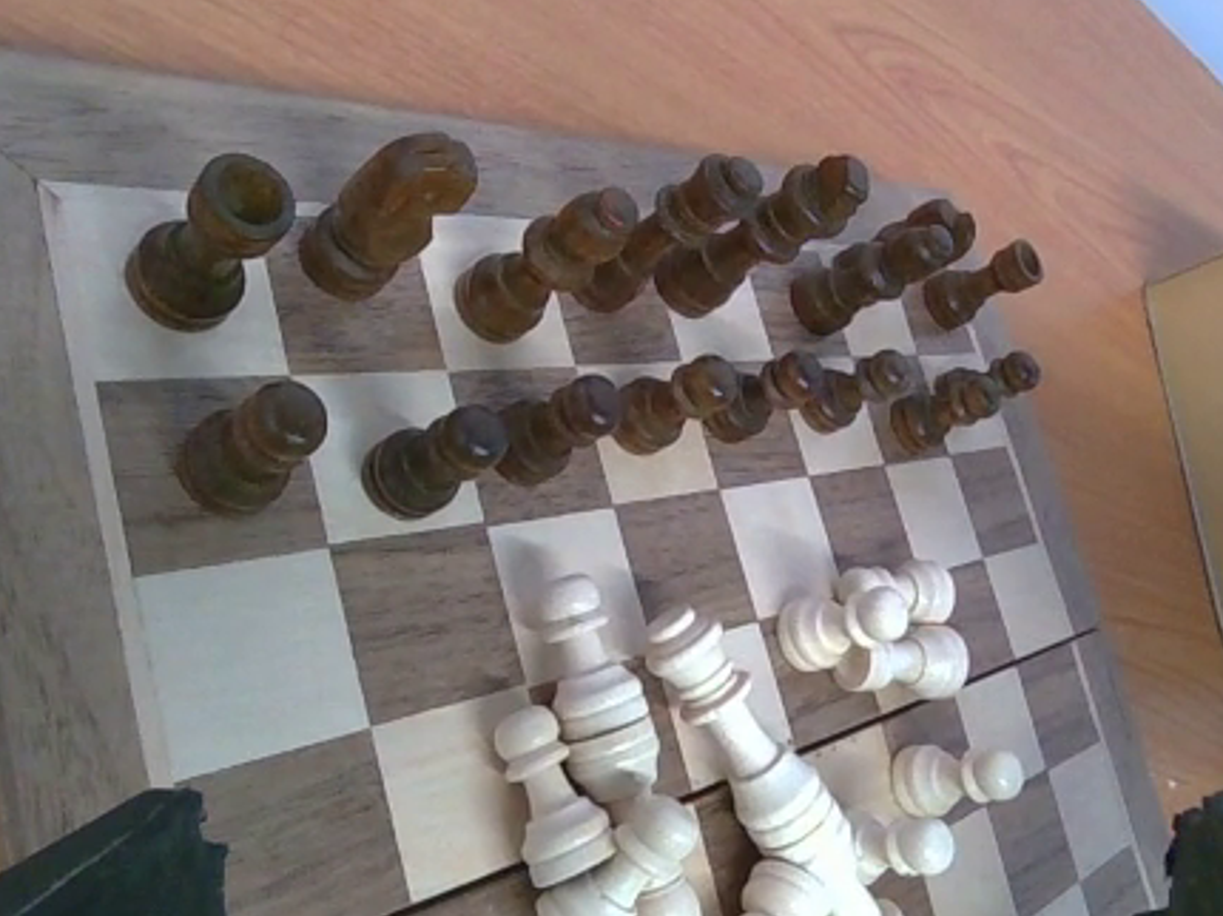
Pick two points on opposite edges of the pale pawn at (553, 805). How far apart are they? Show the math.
Real size ≈ 2.7 cm
Endpoints: (519, 713), (579, 873)
Apparent size = √((579 − 519)² + (873 − 713)²) = 171 px
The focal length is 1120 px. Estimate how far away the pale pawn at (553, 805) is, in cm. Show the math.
Distance = focal length × real size ÷ apparent size = 1120 × 2.7 ÷ 171 = 17.7 cm
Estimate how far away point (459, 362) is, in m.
0.209
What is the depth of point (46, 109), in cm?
17.2
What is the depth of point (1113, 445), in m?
0.432
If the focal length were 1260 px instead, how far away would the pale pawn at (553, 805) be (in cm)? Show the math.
Distance = focal length × real size ÷ apparent size = 1260 × 2.7 ÷ 171 = 19.9 cm
